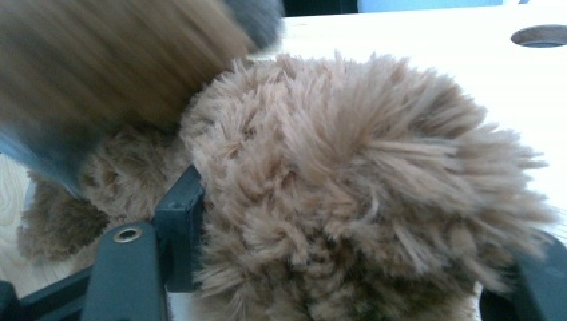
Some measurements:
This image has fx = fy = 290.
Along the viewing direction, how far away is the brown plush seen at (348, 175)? About 6.6 centimetres
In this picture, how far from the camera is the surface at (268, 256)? About 6.7 centimetres
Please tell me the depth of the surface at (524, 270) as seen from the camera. About 5.7 centimetres
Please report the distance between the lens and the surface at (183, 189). About 8.0 centimetres
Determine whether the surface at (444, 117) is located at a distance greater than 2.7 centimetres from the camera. Yes
